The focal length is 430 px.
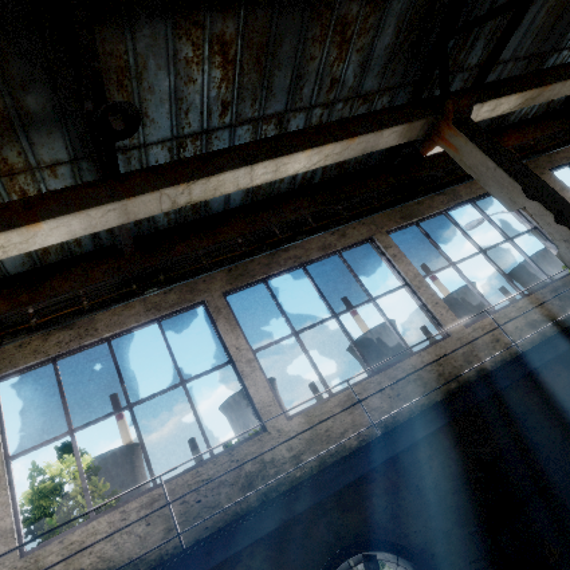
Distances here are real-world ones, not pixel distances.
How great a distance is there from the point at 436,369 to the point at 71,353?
6538mm

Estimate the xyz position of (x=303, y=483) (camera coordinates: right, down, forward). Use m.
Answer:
(0.16, 1.95, 4.58)

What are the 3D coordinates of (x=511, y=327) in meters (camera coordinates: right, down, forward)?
(4.47, 0.79, 9.15)

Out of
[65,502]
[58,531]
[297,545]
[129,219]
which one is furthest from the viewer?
[65,502]

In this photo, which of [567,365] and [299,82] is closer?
[299,82]

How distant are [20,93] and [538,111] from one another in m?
14.2

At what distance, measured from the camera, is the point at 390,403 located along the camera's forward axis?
7.87 meters

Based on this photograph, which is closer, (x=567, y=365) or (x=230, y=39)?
(x=230, y=39)

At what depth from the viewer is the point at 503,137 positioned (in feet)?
41.4

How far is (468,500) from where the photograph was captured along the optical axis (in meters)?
7.31

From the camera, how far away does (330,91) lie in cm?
811

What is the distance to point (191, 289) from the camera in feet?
27.1

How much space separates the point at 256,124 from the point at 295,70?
1.18 meters

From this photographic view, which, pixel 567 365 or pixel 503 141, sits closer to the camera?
pixel 567 365

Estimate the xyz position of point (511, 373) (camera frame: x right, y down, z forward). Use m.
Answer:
(2.80, 1.06, 5.80)

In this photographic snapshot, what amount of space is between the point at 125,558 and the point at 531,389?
7.29m

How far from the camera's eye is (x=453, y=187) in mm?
11081

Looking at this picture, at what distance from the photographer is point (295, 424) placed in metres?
7.37

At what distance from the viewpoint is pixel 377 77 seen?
27.7 feet

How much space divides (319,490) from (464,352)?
200 inches

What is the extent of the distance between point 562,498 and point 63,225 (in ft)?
28.1

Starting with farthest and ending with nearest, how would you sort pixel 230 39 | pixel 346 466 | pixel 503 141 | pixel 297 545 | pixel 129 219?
1. pixel 503 141
2. pixel 297 545
3. pixel 230 39
4. pixel 129 219
5. pixel 346 466

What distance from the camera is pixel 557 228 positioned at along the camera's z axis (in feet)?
21.4
